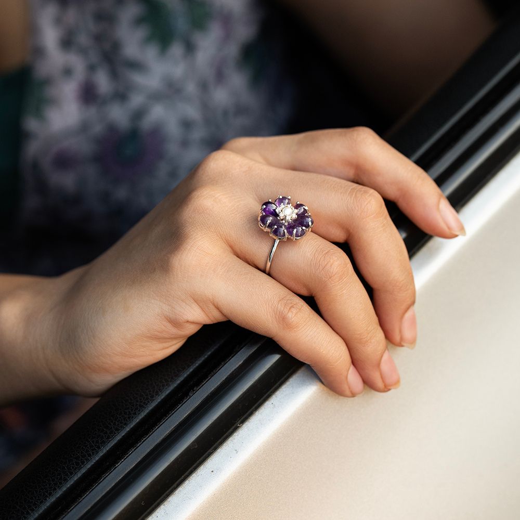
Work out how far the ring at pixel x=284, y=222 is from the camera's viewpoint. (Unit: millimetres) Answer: 254 mm
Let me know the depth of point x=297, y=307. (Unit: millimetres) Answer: 251 mm
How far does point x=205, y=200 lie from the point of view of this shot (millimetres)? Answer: 273 mm
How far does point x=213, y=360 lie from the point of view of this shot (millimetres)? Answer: 255 mm
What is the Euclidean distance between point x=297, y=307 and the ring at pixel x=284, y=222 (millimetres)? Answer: 27 mm
